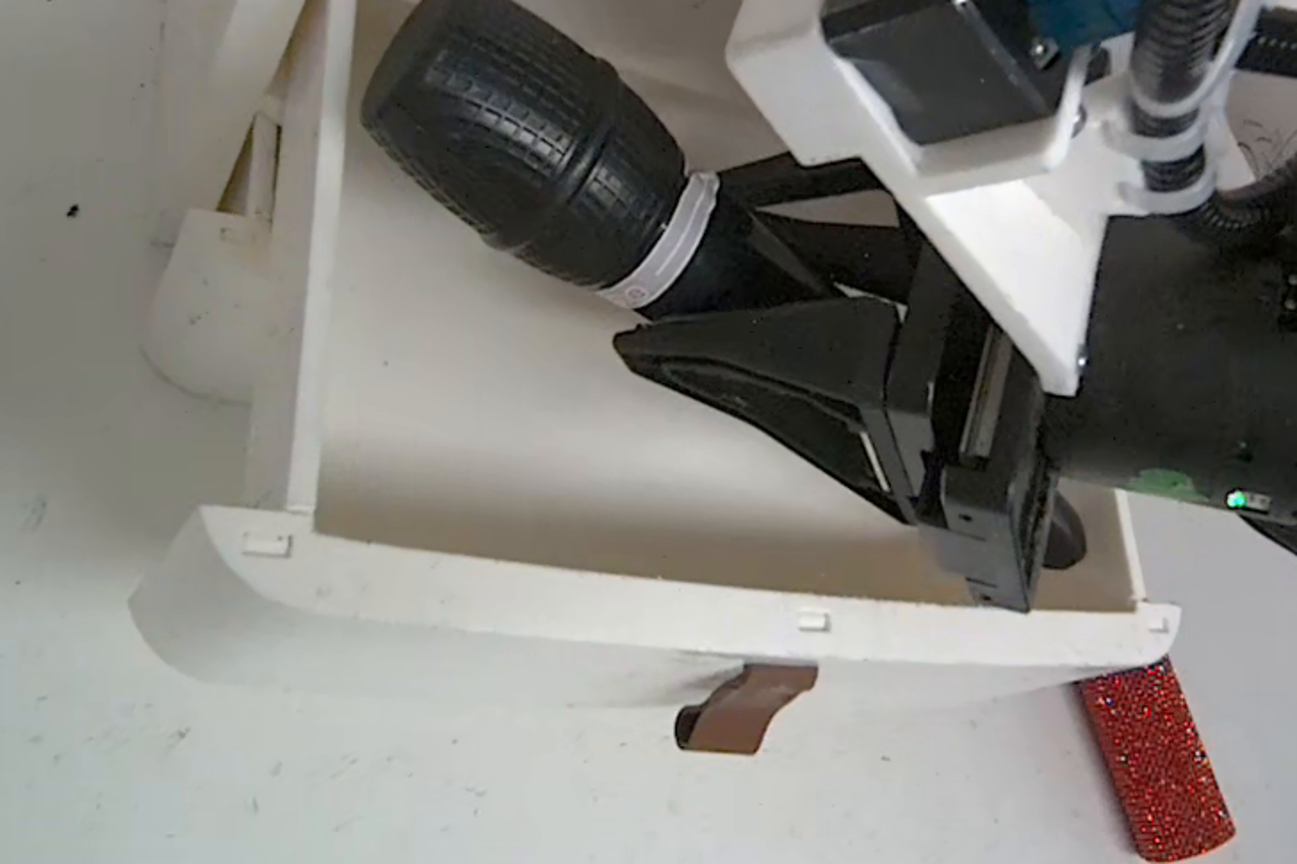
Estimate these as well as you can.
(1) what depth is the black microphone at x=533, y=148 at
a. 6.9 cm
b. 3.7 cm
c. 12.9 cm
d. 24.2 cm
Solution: d
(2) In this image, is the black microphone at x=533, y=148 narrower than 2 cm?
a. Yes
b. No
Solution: b
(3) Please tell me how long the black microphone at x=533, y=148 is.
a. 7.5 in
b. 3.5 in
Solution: b
